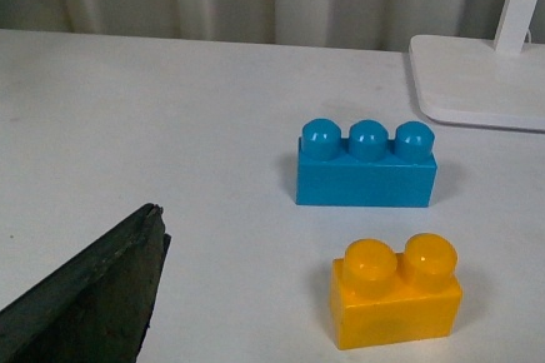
**If you stood where the camera is, facing the same way, which way, left or right, would you turn your head to look straight at the yellow block at (388,298)?**
Right

**Suppose the blue brick at (365,168) gets nudged to the left in the picture; would it end up more centred?**
Yes

